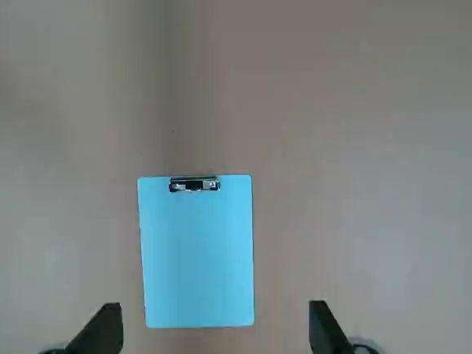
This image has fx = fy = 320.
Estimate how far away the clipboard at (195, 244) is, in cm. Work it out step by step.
Real span ≈ 30.7 cm
Opposite edges: (194, 176), (198, 327)
Span in pixels = √((198 − 194)² + (327 − 176)²) = 151 px
Depth = focal length × real span ÷ span in pixels = 320 × 30.7 ÷ 151 = 65.1 cm
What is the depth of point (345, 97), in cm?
60.2
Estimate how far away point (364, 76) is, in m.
0.60
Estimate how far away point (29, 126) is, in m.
0.61
